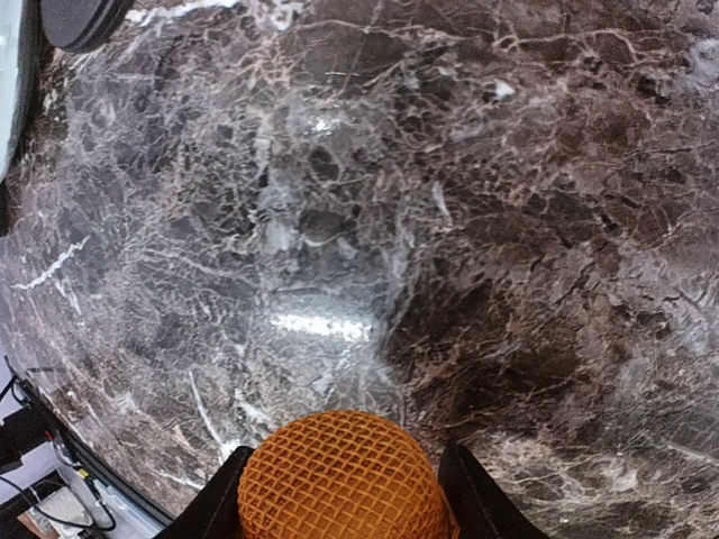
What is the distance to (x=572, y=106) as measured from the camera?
0.234 ft

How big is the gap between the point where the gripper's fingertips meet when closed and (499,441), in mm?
47

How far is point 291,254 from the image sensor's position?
118 mm

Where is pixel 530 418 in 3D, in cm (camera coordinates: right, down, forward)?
(5.2, 4.3, 9.7)

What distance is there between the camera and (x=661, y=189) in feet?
0.218

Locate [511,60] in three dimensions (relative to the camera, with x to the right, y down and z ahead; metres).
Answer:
(0.037, -0.048, 0.074)

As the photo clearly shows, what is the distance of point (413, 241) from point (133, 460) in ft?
0.995

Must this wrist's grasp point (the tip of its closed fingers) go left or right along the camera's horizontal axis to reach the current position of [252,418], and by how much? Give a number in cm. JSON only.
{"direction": "left", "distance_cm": 4.2}

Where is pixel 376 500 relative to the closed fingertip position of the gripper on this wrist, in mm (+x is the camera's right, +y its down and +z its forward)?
(4, -13, -36)

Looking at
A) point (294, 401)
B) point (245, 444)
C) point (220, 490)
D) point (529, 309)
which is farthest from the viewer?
point (245, 444)

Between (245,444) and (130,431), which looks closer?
(245,444)

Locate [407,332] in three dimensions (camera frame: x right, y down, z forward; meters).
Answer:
(0.016, 0.018, 0.107)

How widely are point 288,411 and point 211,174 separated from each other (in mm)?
92

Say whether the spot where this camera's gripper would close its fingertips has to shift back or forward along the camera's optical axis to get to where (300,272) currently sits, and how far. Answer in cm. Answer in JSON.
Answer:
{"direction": "forward", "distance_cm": 2.5}

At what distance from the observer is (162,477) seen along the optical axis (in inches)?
9.36

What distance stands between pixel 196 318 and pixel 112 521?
49.9cm

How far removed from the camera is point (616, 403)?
8.4 centimetres

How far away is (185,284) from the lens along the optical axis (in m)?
0.148

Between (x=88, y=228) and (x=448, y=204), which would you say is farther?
(x=88, y=228)

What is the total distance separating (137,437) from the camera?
0.764ft

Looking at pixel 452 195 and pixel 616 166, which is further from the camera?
pixel 452 195

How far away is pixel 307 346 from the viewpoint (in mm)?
126

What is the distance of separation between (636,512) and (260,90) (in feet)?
0.606

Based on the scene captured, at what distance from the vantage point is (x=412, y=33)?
0.082 metres

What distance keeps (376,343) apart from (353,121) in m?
0.063

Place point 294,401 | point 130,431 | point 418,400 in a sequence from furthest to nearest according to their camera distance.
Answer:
1. point 130,431
2. point 294,401
3. point 418,400

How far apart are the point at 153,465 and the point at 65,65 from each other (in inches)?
10.83
